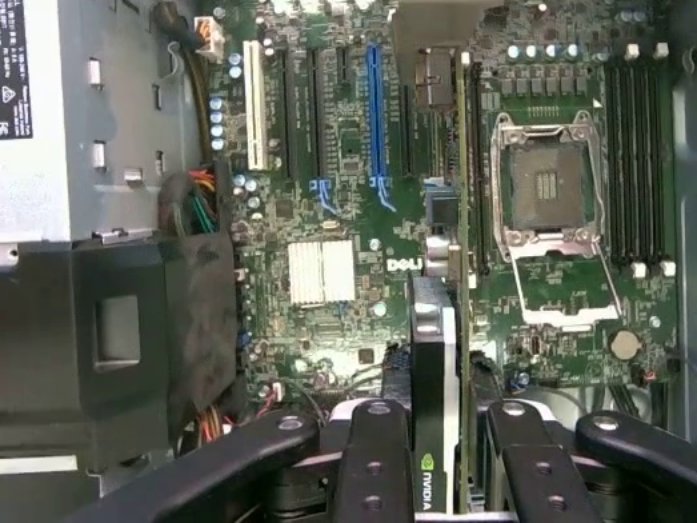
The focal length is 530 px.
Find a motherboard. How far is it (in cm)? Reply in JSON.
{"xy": [347, 168], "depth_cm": 36.3}
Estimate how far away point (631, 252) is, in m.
0.363
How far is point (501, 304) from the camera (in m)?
0.367
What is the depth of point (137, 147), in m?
0.280
